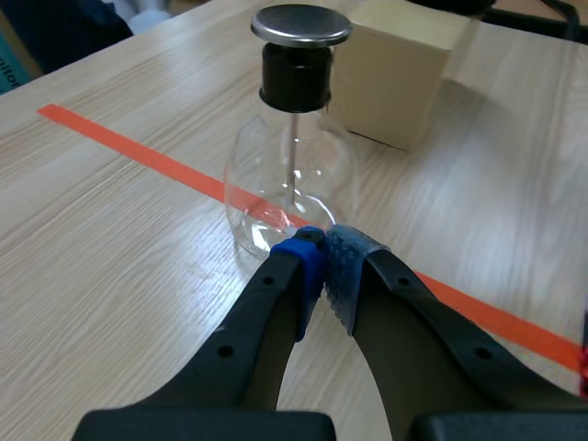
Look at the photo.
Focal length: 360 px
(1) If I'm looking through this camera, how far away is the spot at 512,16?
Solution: That's 61.3 cm.
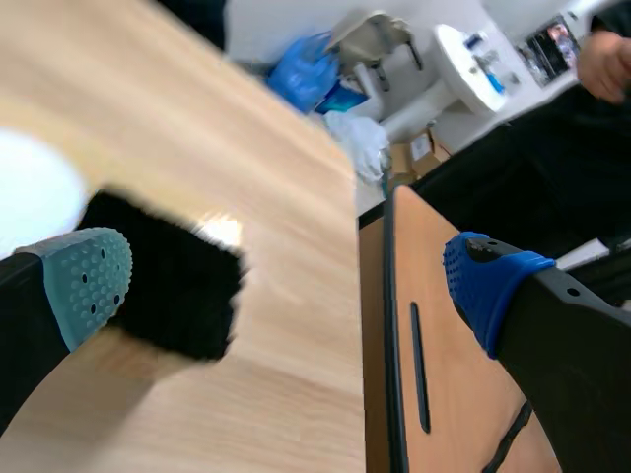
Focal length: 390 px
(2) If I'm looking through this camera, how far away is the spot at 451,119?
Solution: That's 238.2 cm.
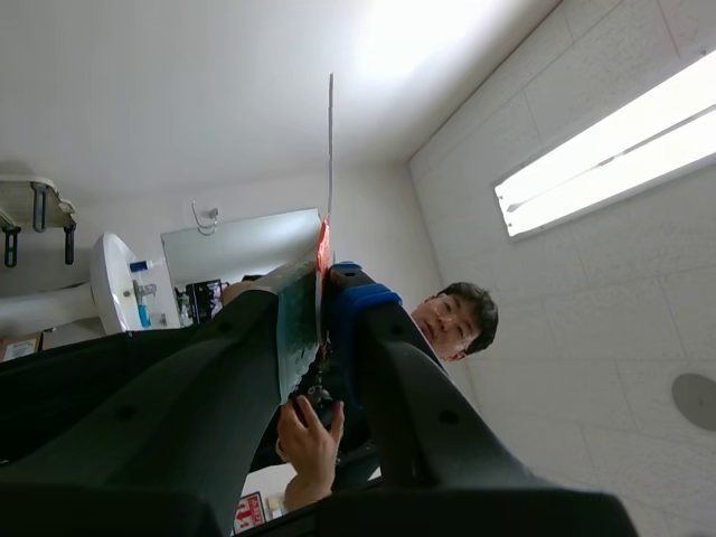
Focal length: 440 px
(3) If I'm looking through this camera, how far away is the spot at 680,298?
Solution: That's 147.9 cm.
